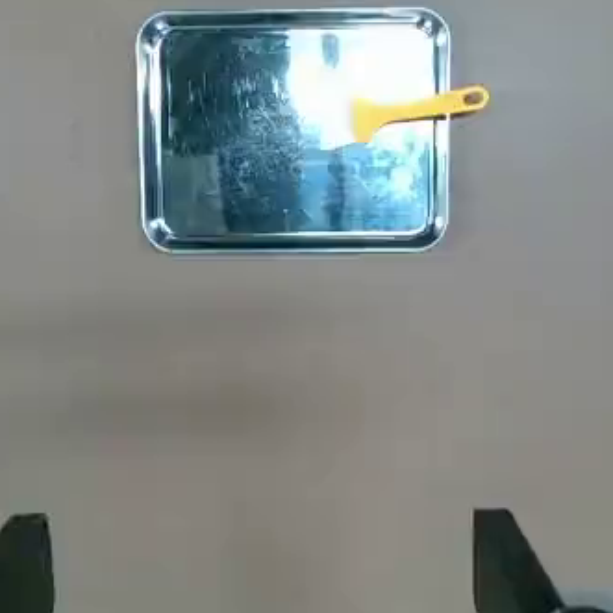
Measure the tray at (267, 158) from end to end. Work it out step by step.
Real size ~ 26.8 cm
Edge pixels: (139, 129), (447, 129)
Size in pixels = 447 - 139 = 308 px
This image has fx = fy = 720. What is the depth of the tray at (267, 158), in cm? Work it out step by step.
Depth = focal length * real size / size in pixels = 720 * 26.8 / 308 = 62.6 cm
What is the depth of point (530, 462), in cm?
66.2
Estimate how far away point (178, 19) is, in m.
0.611
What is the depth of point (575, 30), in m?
0.612
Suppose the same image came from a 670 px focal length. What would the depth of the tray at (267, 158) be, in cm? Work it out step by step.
Depth = focal length * real size / size in pixels = 670 * 26.8 / 308 = 58.3 cm
